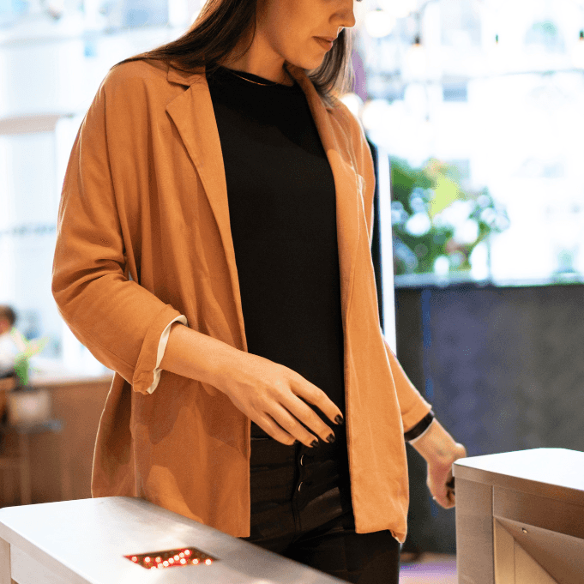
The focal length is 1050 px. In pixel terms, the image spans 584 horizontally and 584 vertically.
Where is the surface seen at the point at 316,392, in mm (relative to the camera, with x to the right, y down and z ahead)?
(24, 96, 1006)

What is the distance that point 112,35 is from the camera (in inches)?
352

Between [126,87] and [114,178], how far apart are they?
11cm

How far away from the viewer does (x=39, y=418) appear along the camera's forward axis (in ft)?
18.4

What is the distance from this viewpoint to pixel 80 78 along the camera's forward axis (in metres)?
9.05

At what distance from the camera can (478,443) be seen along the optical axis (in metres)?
4.20

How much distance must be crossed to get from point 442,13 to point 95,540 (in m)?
8.38

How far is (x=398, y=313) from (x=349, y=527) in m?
3.05

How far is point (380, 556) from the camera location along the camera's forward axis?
1.23 m

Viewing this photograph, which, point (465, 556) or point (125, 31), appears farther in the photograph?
point (125, 31)

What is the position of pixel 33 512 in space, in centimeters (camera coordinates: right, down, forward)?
(-27, 23, 108)

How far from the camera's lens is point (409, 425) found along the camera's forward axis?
1.39m

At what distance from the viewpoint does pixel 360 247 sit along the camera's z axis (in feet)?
4.02

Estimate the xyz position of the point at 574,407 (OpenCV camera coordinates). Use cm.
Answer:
(110, 45, 410)

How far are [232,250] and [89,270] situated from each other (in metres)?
0.15

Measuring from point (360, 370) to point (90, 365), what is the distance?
8.06m

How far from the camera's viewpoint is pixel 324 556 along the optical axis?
118 cm

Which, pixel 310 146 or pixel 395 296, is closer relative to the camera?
pixel 310 146

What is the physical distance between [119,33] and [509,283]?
5722 millimetres

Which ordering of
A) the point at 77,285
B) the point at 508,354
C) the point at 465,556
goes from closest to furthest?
the point at 77,285
the point at 465,556
the point at 508,354

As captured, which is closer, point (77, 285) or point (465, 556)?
point (77, 285)

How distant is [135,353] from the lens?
1.05m

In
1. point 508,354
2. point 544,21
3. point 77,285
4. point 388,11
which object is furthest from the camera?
point 544,21
